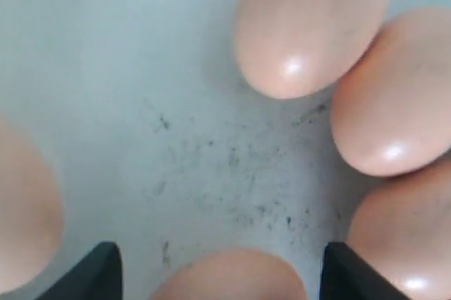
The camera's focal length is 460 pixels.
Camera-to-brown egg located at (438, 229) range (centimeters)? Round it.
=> Around 14 cm.
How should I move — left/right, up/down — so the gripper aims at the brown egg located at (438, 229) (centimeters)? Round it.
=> 6 cm to the right, 0 cm up.
